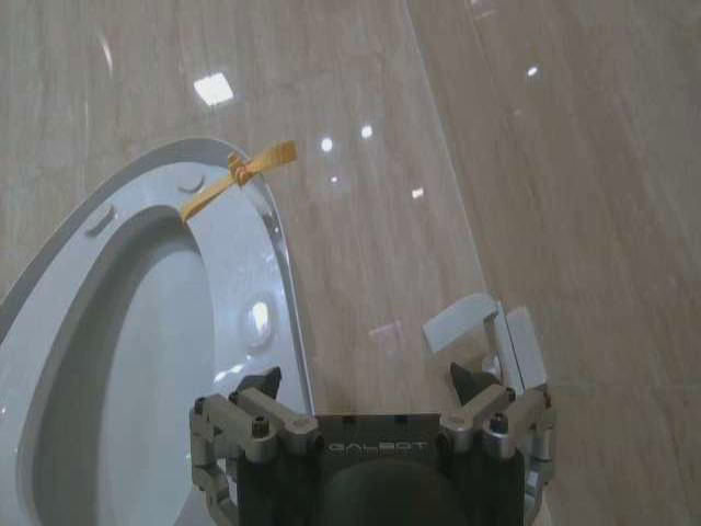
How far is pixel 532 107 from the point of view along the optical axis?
1.153 ft

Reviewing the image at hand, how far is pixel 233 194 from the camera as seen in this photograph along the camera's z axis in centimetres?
42.3

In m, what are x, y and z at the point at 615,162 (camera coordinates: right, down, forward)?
(0.190, -0.061, 0.254)

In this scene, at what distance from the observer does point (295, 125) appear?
0.740 meters

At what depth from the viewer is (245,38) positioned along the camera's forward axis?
0.797 meters

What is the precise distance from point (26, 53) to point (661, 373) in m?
1.224

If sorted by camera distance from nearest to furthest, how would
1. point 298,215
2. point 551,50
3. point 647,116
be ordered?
point 647,116
point 551,50
point 298,215

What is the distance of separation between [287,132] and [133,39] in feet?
1.399

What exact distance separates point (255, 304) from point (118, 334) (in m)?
0.233

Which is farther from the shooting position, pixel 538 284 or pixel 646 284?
pixel 538 284

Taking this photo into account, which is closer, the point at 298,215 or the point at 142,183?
the point at 142,183

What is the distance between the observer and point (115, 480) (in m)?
0.412

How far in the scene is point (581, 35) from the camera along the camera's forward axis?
0.267 metres

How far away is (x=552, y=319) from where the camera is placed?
37.8cm

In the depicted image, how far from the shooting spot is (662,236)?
224mm

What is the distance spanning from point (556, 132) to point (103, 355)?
0.545 metres

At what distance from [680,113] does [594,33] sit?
8.4 cm

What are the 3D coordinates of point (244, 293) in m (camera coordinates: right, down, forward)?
(-0.111, 0.014, 0.358)

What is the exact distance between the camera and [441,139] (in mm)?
690

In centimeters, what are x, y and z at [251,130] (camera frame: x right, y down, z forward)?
(-21.9, -22.8, 74.5)

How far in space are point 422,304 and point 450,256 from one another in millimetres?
84

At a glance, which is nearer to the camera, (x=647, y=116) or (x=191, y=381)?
(x=647, y=116)

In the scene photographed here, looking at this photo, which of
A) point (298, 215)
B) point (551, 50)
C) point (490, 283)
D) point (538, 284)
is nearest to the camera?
point (551, 50)
